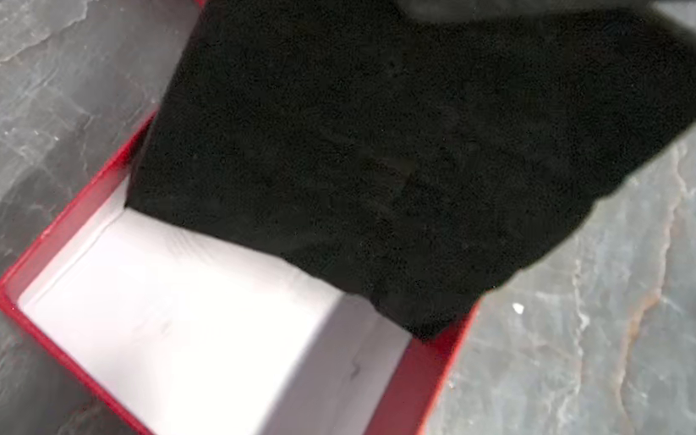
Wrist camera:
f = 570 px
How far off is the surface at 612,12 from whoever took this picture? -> I'd say 94 mm.
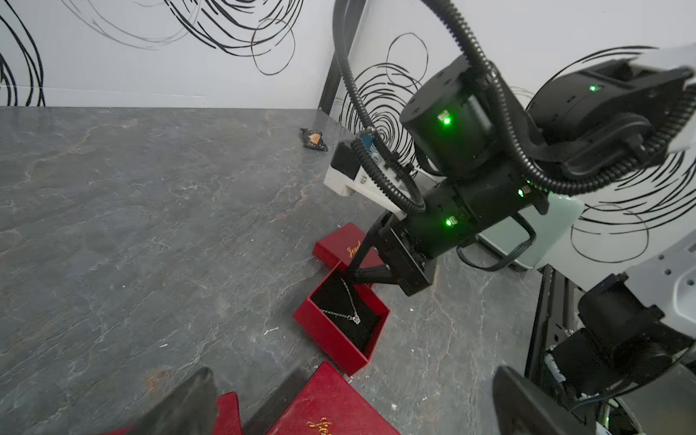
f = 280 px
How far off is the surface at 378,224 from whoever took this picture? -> I'd say 286 mm.
